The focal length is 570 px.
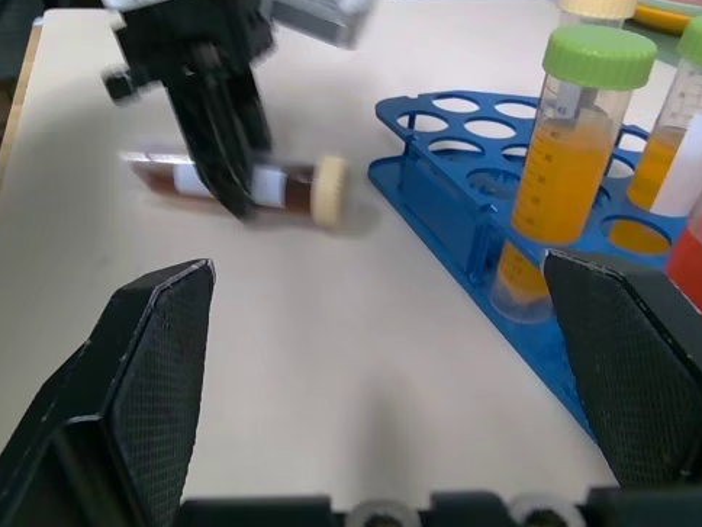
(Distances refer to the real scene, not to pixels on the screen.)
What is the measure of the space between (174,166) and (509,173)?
0.542ft

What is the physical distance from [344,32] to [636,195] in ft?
0.47

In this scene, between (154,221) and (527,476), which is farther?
(154,221)

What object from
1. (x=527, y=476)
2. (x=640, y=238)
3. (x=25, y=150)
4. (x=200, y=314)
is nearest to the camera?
(x=200, y=314)

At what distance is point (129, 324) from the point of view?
7.2cm

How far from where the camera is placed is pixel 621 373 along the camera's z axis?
3.12 inches

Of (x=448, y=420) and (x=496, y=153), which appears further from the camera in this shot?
(x=496, y=153)

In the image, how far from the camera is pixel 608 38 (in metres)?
0.19

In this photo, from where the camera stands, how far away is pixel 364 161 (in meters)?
0.34

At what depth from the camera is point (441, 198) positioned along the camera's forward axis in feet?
0.95

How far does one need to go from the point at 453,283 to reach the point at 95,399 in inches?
8.27

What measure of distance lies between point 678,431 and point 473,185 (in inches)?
7.95

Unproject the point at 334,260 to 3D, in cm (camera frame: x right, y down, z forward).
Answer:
(-0.8, -0.1, 26.2)

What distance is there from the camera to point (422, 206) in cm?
29.7

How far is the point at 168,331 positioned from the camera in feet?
0.26

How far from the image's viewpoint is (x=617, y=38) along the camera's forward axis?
0.622ft

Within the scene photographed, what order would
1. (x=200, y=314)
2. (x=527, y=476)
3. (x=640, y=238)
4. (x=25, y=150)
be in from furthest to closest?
1. (x=25, y=150)
2. (x=640, y=238)
3. (x=527, y=476)
4. (x=200, y=314)

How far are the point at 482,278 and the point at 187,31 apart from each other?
0.16 meters

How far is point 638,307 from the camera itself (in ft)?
0.25

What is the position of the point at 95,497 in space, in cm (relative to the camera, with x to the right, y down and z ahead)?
(-2.8, 2.6, 6.2)

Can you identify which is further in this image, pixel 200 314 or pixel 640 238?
pixel 640 238

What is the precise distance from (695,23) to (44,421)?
237 mm

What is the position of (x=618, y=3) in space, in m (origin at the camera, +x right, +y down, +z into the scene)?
(0.115, -0.111, 0.251)
